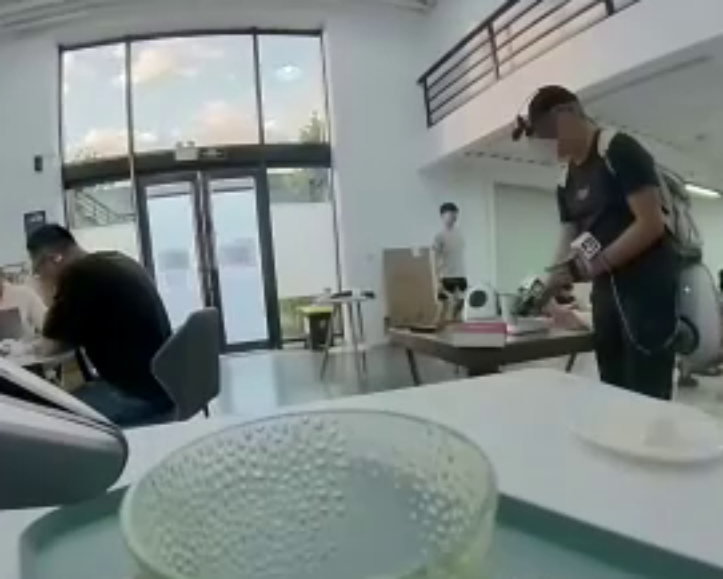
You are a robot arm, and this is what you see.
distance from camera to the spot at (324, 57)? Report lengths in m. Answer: Approximately 5.42 m.
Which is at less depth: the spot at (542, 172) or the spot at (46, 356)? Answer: The spot at (46, 356).
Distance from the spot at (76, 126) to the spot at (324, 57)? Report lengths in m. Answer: Approximately 3.36 m.
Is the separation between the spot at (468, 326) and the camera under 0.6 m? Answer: No.
